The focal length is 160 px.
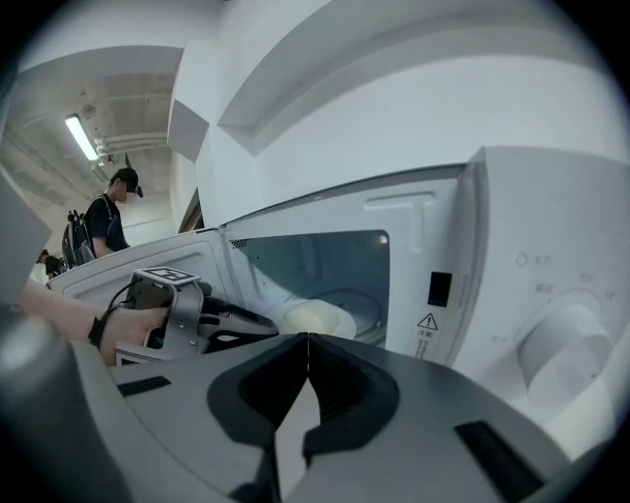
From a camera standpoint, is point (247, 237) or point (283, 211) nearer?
point (283, 211)

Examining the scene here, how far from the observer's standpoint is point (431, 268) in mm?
77

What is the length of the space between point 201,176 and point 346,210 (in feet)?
2.95

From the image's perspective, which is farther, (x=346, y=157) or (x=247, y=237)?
(x=346, y=157)

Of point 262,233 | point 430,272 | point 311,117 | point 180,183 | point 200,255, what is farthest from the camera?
point 180,183

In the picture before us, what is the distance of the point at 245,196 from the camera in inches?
24.33

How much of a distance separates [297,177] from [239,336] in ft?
1.60

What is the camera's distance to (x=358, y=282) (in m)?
0.38

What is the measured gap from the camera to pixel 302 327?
230 millimetres

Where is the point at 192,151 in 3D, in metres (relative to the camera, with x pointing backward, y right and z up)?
(-0.653, -0.681, 0.562)

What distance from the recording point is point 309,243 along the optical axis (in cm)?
44.0

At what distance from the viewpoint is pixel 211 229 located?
25.3 centimetres

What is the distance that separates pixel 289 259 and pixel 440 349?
361mm

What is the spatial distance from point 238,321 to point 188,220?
3049 mm

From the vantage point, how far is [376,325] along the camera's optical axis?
0.23 meters

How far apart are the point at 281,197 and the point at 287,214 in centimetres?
47.9

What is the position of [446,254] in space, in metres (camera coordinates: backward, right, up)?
(-0.070, 0.070, -0.001)

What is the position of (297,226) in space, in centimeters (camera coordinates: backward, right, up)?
(-13.9, -1.5, 2.3)

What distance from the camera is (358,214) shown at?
10.0 cm

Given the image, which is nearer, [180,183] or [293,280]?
[293,280]

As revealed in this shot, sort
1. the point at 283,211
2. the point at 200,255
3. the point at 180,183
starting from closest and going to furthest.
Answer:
the point at 283,211, the point at 200,255, the point at 180,183

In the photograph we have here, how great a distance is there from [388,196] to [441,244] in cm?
4.0

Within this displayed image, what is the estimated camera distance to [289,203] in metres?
0.14
